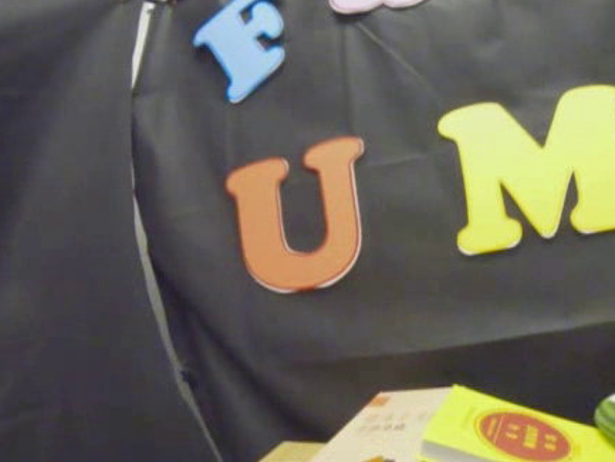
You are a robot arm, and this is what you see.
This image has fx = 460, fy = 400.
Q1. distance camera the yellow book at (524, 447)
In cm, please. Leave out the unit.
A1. 44.7

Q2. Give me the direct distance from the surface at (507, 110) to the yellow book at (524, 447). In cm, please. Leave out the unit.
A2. 65.1

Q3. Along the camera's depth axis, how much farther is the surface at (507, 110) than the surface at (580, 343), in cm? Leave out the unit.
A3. 11.4

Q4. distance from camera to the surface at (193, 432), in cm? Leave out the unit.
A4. 104.1

